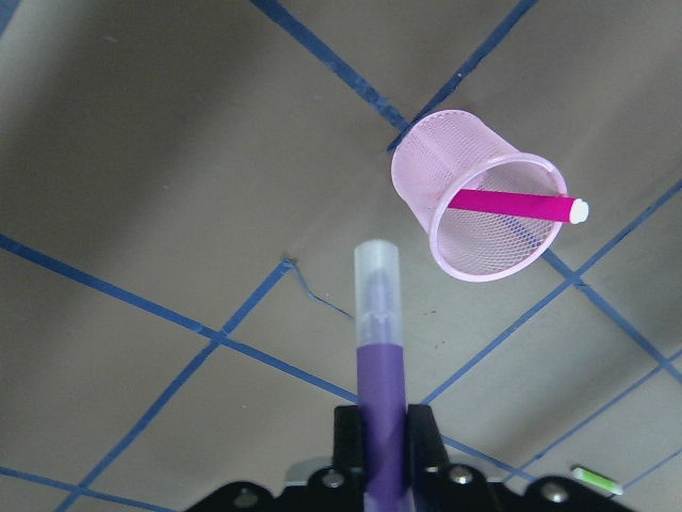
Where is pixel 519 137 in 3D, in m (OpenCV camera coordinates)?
(0.137, -0.094, 0.386)

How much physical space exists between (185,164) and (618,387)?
0.577 meters

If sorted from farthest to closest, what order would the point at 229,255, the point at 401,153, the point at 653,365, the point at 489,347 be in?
1. the point at 653,365
2. the point at 489,347
3. the point at 229,255
4. the point at 401,153

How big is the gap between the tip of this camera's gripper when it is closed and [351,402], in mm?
375

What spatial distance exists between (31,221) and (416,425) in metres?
0.322

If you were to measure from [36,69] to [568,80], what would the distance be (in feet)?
1.176

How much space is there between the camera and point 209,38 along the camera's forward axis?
30.2cm

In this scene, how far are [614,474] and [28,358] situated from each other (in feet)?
2.612

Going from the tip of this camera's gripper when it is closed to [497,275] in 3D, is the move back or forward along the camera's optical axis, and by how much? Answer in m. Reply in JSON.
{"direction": "forward", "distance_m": 0.170}

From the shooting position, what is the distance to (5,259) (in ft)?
1.162

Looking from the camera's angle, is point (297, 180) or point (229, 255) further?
point (229, 255)

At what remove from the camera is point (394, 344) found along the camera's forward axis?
157 millimetres

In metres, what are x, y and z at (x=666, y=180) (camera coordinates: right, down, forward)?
(0.291, -0.070, 0.444)

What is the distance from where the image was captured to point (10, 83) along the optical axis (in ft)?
0.961

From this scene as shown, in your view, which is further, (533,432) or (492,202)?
(533,432)

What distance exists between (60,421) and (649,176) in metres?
0.576

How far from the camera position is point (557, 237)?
45.5 cm

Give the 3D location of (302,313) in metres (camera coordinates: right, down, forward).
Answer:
(-0.037, 0.049, 0.440)

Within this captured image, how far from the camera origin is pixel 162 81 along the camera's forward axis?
31.0 cm

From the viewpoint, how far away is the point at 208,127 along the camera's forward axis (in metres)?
0.332

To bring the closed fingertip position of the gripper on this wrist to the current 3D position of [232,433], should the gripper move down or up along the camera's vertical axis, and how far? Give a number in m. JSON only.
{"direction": "down", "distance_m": 0.124}

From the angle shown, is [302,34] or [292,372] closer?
[302,34]

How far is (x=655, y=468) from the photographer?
30.45 inches

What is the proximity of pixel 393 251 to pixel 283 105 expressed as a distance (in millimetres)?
195

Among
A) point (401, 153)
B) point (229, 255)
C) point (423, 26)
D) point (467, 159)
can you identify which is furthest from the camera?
point (229, 255)

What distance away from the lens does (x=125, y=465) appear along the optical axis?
50.5cm

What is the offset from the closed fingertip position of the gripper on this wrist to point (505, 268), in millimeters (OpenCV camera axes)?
(96, -51, 171)
